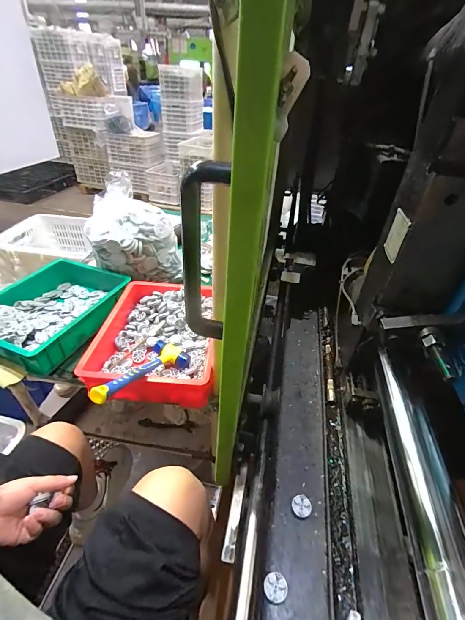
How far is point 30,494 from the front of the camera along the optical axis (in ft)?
1.40

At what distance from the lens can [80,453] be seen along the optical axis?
1.839 feet

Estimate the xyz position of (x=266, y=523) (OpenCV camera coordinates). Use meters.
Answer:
(0.051, 0.319, 0.456)

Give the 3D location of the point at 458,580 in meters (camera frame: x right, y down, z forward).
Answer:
(0.214, 0.257, 0.290)

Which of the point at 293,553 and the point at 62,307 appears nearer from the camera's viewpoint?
the point at 293,553

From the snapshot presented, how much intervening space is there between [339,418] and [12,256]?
145.8 centimetres

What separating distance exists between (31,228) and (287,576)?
72.64 inches

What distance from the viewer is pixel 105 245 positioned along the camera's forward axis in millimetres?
849

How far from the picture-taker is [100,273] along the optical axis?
95.0cm

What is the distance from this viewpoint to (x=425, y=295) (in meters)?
0.48

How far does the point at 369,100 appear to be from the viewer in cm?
115.8

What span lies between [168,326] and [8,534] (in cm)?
49.5

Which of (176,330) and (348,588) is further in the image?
(176,330)

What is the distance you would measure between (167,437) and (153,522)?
0.48 meters

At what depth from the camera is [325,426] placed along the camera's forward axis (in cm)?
59.3

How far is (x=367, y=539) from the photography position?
1.435 ft

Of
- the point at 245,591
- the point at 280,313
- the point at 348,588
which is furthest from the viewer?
the point at 280,313

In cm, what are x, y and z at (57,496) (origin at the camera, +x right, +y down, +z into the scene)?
(-25.1, 26.7, 43.9)

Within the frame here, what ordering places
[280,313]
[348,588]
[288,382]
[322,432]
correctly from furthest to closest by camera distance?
[280,313] → [288,382] → [322,432] → [348,588]

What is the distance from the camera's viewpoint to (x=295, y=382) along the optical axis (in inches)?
26.50

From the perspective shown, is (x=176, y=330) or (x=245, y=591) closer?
(x=245, y=591)

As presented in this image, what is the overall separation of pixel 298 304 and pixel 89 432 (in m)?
0.86

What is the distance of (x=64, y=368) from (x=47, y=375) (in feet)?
0.13
